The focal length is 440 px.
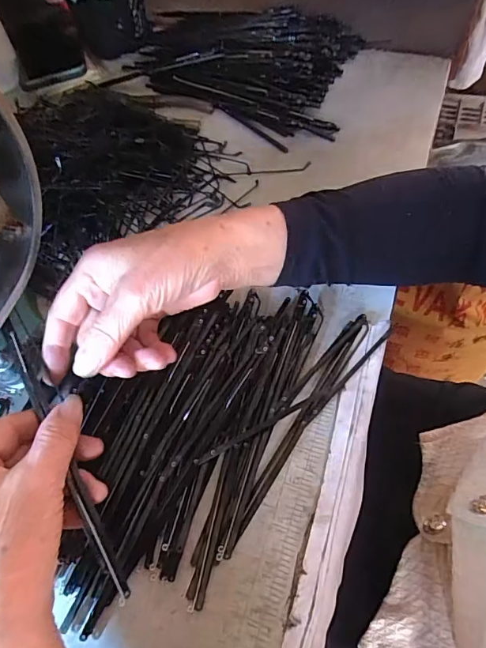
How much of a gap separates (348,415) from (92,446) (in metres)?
0.163

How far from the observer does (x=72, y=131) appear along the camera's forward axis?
1.430 ft

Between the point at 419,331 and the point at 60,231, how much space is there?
54.2 centimetres

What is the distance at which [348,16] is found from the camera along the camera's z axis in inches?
20.04

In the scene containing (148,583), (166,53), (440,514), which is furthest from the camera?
(166,53)

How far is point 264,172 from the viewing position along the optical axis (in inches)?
16.53

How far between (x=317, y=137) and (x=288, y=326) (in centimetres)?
22.7

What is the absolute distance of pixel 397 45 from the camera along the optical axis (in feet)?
1.694

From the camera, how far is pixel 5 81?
1.640 ft

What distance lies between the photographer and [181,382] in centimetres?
28.8

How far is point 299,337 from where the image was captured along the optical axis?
1.048 ft

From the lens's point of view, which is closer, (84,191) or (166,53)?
(84,191)

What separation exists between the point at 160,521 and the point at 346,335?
0.178m

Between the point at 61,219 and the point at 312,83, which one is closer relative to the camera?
the point at 61,219

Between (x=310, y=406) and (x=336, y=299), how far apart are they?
0.301ft

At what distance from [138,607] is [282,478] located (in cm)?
11.0

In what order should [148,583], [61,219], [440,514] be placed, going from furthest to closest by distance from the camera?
[61,219] → [440,514] → [148,583]

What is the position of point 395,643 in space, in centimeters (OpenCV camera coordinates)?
(11.0, 23.2, 32.0)

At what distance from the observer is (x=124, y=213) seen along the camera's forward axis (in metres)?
0.389

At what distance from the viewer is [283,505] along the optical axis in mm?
269

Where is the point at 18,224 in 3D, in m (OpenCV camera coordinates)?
(-0.129, -0.057, 0.247)

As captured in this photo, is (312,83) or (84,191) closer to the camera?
(84,191)

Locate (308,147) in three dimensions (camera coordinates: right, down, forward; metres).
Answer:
(0.063, -0.172, 0.436)
